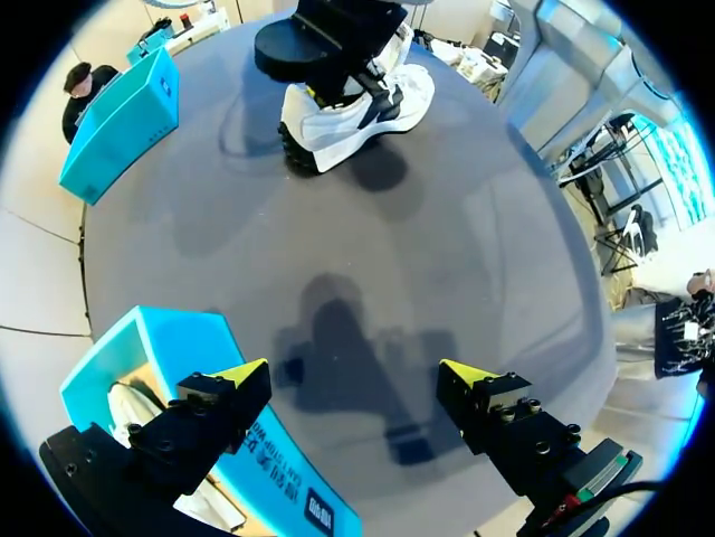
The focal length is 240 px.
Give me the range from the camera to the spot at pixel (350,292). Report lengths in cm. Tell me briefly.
The depth of the spot at pixel (350,292) is 27.2 centimetres.

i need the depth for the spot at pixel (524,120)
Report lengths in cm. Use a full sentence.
The spot at pixel (524,120) is at a depth of 50.6 centimetres.

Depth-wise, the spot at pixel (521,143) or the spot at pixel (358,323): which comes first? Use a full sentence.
In the comparison between the spot at pixel (521,143) and the spot at pixel (358,323), the closer to the camera is the spot at pixel (358,323).

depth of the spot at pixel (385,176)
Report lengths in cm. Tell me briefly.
The depth of the spot at pixel (385,176) is 30.3 centimetres.

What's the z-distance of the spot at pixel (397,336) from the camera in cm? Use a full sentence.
Looking through the camera, the spot at pixel (397,336) is about 26.5 centimetres away.

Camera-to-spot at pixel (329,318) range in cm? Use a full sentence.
The distance from the camera to the spot at pixel (329,318) is 26.5 centimetres.

